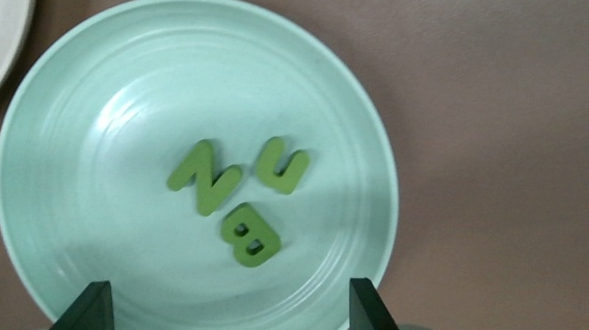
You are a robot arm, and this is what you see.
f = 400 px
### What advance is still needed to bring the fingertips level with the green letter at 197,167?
2.0 in.

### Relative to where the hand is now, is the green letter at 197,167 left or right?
Left.

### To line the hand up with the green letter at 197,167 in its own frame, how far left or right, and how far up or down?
0.8 in to the left, 1.5 in up.

